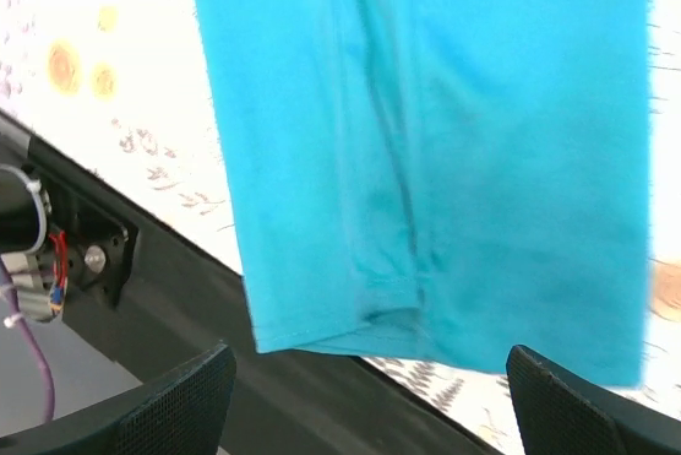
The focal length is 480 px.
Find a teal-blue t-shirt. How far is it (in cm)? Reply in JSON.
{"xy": [437, 155], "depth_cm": 22.4}
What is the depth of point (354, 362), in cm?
27.8
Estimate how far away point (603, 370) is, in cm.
22.0
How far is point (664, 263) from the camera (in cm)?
20.2
